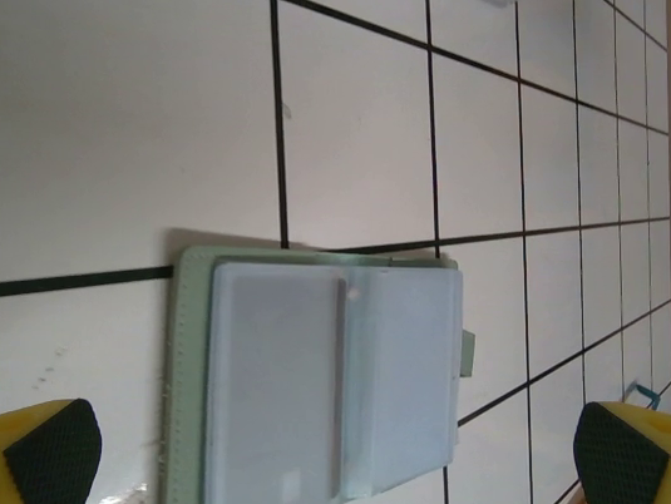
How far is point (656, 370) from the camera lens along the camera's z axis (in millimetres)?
558

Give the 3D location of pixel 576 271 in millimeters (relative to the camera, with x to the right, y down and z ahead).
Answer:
(189, 15, 391)

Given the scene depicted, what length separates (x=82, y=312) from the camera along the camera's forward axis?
5.41 inches

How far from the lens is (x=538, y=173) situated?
34.0 cm

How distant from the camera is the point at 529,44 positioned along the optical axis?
33.1 cm

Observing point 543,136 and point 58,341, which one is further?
point 543,136

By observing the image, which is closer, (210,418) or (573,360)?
(210,418)

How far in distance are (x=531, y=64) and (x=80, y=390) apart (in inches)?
12.89

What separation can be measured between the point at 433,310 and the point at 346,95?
0.103 meters

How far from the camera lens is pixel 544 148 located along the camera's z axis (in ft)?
1.143

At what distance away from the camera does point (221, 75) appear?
0.167 meters

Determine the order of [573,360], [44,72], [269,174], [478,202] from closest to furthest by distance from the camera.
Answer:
1. [44,72]
2. [269,174]
3. [478,202]
4. [573,360]

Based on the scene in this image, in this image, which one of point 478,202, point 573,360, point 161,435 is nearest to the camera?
point 161,435

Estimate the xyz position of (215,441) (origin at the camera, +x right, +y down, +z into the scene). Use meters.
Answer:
(-0.039, 0.062, 0.162)

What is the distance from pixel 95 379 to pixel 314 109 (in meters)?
0.124

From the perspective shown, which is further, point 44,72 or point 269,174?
point 269,174

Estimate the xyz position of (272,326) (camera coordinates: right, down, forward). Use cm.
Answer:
(-2.2, 2.6, 17.3)

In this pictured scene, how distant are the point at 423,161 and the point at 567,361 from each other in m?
0.227

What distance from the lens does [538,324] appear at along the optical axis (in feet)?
1.121

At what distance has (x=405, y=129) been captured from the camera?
0.238m

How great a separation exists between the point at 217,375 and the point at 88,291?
0.049 metres

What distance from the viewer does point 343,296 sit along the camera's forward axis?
0.639 ft

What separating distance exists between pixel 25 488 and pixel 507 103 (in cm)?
30.9
